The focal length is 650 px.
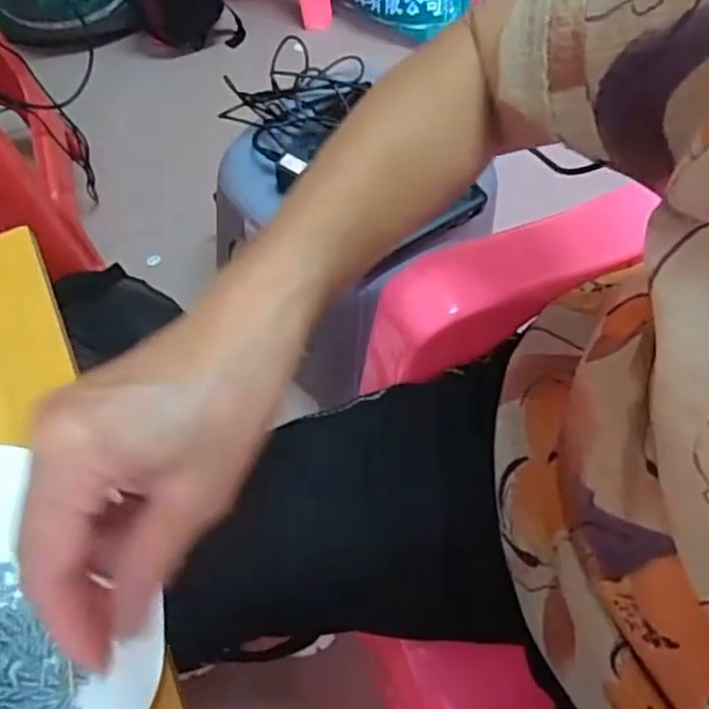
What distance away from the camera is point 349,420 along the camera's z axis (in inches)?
18.43

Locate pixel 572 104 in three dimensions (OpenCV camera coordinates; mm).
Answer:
(92, -107, 281)

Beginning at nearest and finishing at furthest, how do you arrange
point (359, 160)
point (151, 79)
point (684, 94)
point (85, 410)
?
point (85, 410) → point (684, 94) → point (359, 160) → point (151, 79)

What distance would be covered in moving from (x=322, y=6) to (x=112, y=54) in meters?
0.389

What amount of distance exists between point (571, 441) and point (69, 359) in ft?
0.973

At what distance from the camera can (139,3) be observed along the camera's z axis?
1034 mm

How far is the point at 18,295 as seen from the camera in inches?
15.68

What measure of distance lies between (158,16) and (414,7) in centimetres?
43.7

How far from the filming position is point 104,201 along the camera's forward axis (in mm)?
1120

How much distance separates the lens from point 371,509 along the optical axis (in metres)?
0.469

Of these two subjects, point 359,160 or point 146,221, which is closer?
point 359,160

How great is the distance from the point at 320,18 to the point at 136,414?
3.831 feet

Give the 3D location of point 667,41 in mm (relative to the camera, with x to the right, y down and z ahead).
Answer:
(109, -111, 233)

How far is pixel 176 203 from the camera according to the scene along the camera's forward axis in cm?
117.6

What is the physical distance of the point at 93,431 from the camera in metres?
0.202

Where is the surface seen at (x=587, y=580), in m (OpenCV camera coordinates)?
(0.116, 0.113, 0.352)

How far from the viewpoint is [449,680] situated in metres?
0.558

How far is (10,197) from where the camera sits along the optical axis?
2.425 feet

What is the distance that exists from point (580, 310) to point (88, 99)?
97.0 cm

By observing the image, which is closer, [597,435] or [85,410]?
[85,410]

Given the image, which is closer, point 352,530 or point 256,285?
point 256,285

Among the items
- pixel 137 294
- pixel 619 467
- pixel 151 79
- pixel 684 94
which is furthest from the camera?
pixel 151 79

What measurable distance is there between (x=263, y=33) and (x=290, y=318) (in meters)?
1.077
